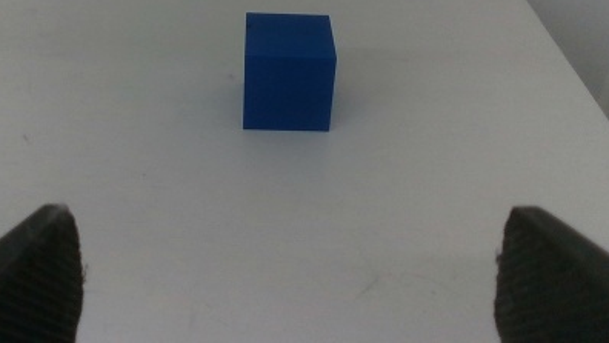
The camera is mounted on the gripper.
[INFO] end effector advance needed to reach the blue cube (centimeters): 25.4
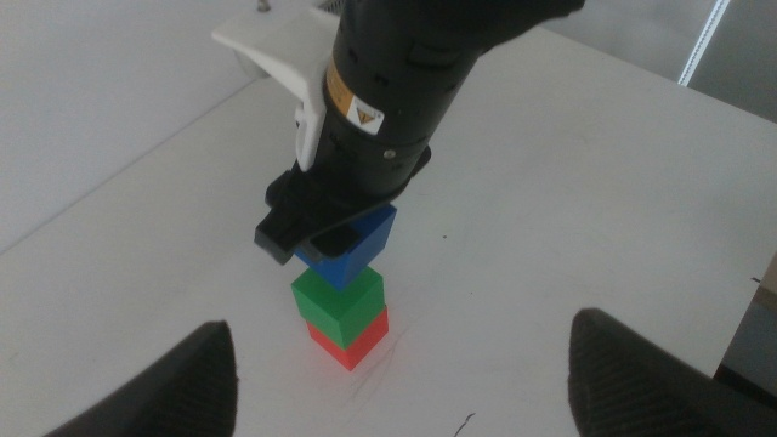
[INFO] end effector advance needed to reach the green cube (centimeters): 25.3
